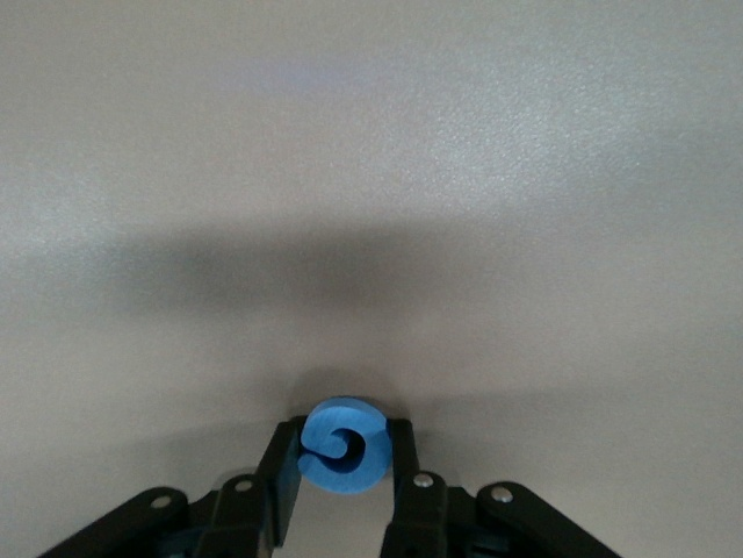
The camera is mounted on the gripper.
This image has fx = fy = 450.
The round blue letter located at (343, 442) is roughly 3.0cm across.
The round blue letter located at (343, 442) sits 14.8cm from the camera.
